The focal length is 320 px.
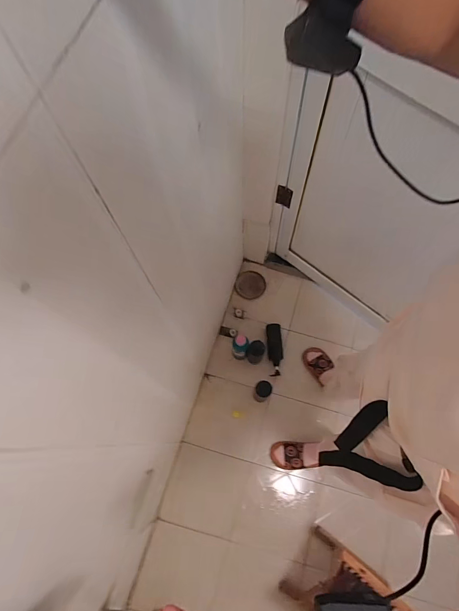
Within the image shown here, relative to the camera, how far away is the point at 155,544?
3.495 ft

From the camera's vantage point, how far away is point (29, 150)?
320mm

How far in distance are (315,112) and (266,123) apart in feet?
0.44

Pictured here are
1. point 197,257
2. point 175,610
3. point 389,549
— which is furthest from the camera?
point 197,257

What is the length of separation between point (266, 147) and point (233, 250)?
0.44 metres

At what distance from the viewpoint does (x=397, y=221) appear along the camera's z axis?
1.12m

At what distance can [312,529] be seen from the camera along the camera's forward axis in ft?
3.45

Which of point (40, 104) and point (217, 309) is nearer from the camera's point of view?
point (40, 104)

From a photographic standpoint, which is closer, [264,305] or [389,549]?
[389,549]

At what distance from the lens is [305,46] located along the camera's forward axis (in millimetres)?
316

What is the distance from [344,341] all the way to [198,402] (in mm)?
668

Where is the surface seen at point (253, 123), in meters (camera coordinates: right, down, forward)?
(0.075, -0.494, 0.977)

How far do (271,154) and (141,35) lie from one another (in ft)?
2.30

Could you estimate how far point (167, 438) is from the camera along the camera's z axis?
1219 millimetres

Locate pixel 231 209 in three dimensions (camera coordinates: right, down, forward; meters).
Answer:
(0.014, -0.343, 1.263)

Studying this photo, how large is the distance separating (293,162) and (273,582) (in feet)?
4.67

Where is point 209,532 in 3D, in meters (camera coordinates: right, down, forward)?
(-0.073, 0.844, 1.093)

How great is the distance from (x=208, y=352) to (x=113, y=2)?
1.13m

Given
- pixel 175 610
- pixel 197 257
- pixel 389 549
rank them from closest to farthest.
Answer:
pixel 175 610 → pixel 389 549 → pixel 197 257

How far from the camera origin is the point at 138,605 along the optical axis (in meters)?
0.98

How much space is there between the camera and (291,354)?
1363 millimetres

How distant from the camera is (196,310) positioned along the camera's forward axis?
4.639ft
